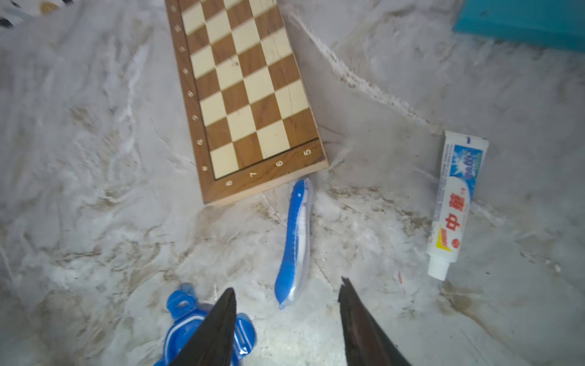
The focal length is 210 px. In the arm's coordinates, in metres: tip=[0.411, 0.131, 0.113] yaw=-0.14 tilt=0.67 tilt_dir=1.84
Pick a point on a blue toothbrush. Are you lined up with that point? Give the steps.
Blue toothbrush: at (294, 241)
Spot straight below the gripper: (322, 257)
Gap right in the picture ≈ -0.022 m
Gap up in the picture ≈ 0.014 m
Picture right, in the arm's axes = (cos(yaw), sin(yaw)) = (cos(-0.14), sin(-0.14)) = (0.990, -0.140)
Picture up, in the arm's axes = (-sin(yaw), cos(yaw)) = (0.140, 0.990)
Move = gap right × picture right + gap up × picture up = -0.022 × (0.990, -0.140) + 0.014 × (0.140, 0.990) = (-0.020, 0.017) m
Target = tip + move = (0.411, 0.131) + (-0.020, 0.017) = (0.391, 0.148) m
Distance to move = √((-0.020)² + 0.017²) = 0.026 m
Lined up (within 0.02 m)? 0.026 ≥ 0.02, so no
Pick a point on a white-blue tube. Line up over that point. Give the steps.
White-blue tube: at (455, 203)
Spot straight below the gripper: (322, 257)
Gap right in the picture ≈ 0.100 m
Gap up in the picture ≈ 0.044 m
Picture right, in the arm's axes = (cos(yaw), sin(yaw)) = (cos(-0.14), sin(-0.14)) = (0.990, -0.140)
Picture up, in the arm's axes = (-sin(yaw), cos(yaw)) = (0.140, 0.990)
Move = gap right × picture right + gap up × picture up = 0.100 × (0.990, -0.140) + 0.044 × (0.140, 0.990) = (0.105, 0.030) m
Target = tip + move = (0.411, 0.131) + (0.105, 0.030) = (0.516, 0.161) m
Distance to move = √(0.105² + 0.030²) = 0.109 m
Lined up already (within 0.02 m)? 0.109 ≥ 0.02, so no
